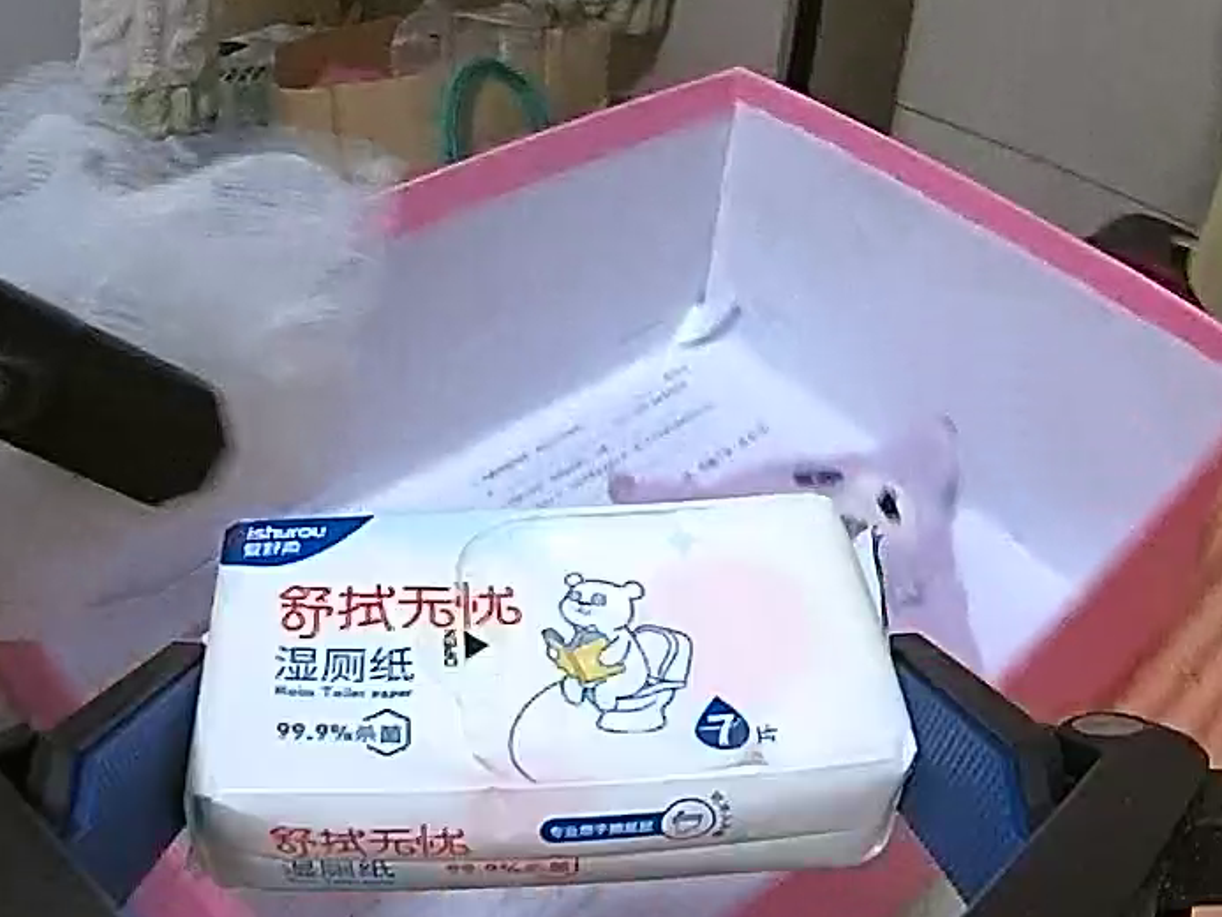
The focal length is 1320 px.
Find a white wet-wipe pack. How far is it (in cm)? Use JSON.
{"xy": [566, 693], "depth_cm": 12.4}
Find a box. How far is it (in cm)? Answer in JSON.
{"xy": [702, 288], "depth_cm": 47.2}
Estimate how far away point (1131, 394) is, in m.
0.347
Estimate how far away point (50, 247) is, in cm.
16.7
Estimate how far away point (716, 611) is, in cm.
13.0
